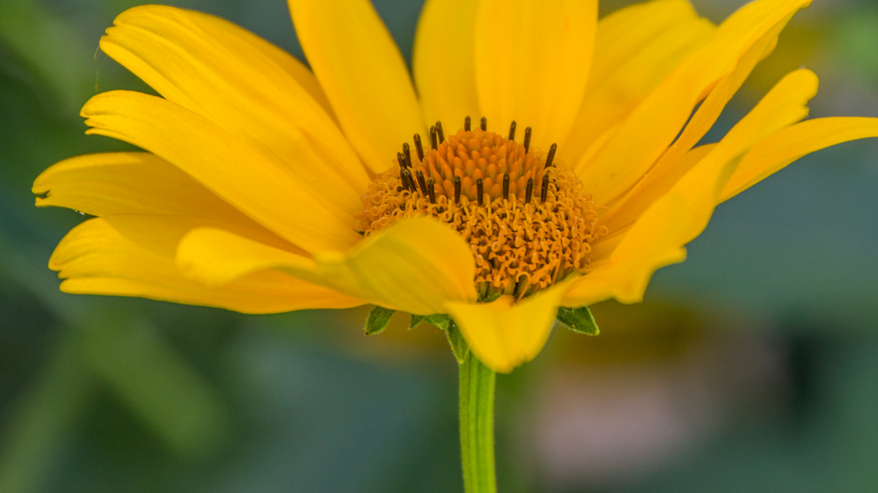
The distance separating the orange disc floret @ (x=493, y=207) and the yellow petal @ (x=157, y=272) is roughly 3 cm.
